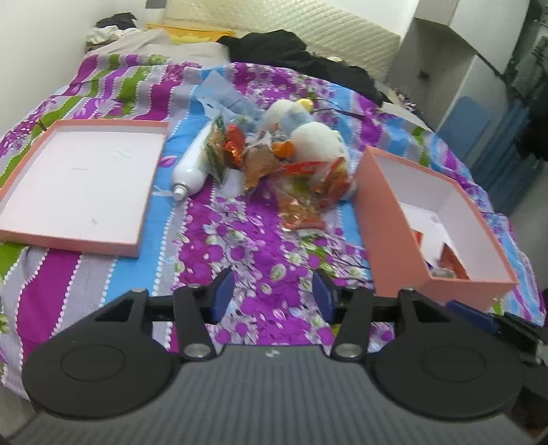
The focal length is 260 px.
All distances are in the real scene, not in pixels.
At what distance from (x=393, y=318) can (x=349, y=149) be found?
0.70 meters

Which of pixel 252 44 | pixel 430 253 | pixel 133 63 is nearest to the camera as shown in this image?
pixel 430 253

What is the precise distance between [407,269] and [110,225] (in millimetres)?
442

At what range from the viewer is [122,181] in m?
0.40

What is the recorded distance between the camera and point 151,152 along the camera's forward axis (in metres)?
0.48

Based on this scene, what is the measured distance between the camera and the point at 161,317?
8.8 centimetres

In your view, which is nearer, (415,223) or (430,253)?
(430,253)

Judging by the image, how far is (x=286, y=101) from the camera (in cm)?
52.6

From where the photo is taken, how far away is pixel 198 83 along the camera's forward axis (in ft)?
2.08

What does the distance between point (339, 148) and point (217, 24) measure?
167.2 centimetres

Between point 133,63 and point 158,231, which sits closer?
point 158,231

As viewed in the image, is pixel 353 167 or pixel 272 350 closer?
pixel 272 350

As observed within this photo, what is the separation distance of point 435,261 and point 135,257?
579mm

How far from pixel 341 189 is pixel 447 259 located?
0.926ft

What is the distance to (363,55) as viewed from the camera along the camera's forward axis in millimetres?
1652

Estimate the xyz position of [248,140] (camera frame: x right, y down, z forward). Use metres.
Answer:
(-0.057, -0.173, 0.577)

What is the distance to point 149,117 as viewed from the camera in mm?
585

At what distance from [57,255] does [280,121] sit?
1.595ft

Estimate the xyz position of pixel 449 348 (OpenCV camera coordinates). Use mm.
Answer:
(48, 37, 51)

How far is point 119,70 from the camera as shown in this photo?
625 mm

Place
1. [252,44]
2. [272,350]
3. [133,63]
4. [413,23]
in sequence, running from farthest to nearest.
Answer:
[413,23], [252,44], [133,63], [272,350]

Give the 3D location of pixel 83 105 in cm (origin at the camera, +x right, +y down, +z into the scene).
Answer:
(-54.4, -31.4, 53.3)

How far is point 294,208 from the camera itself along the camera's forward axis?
17.74 inches
